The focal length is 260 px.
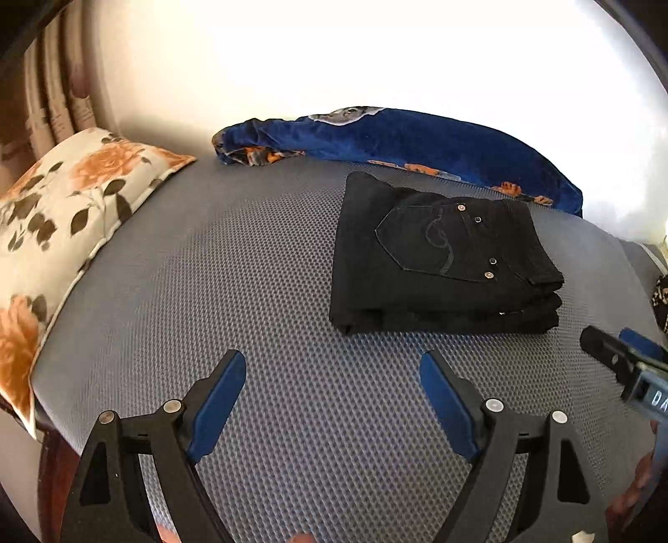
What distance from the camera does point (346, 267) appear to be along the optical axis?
0.796 feet

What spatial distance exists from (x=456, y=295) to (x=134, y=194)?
559mm

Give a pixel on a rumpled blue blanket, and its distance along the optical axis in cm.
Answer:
(409, 142), 38.6 cm

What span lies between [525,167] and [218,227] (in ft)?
1.865

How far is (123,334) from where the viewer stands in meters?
0.223

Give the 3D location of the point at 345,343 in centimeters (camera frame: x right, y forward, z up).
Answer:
(1.2, 22.9, -5.4)

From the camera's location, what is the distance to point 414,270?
251mm

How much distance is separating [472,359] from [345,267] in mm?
152

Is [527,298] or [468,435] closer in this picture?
[468,435]

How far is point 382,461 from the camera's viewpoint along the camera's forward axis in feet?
0.521

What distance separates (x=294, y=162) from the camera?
46.3cm

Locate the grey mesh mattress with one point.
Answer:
(259,293)

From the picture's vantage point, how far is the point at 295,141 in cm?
42.8

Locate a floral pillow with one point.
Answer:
(63, 217)

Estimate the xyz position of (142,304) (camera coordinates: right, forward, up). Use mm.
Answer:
(-231, 251, -26)

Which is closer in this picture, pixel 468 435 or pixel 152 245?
pixel 468 435

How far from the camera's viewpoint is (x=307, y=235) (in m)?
0.323

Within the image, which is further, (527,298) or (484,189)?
(484,189)

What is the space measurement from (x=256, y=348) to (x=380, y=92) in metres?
0.499

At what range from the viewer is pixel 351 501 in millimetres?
137
